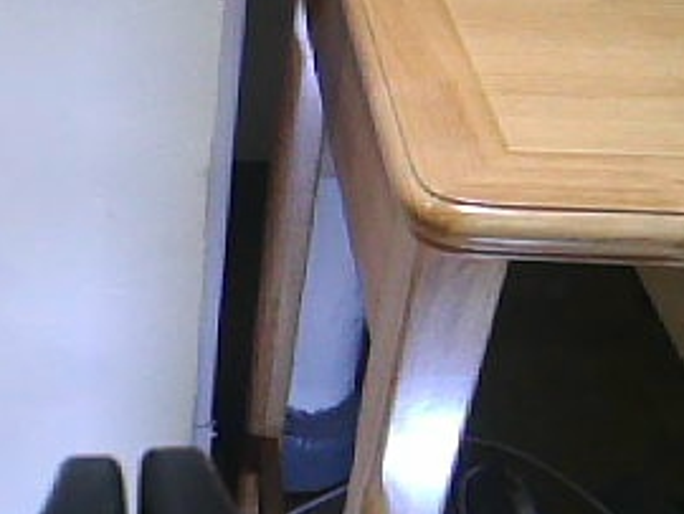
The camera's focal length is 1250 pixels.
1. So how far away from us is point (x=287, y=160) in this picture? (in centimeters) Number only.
107.1
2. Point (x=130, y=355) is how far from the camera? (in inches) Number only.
36.0
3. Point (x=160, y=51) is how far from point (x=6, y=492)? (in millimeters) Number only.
419
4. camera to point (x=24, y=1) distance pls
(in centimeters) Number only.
73.6
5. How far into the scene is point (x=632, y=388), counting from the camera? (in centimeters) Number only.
161.0
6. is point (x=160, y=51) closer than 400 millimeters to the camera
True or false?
False
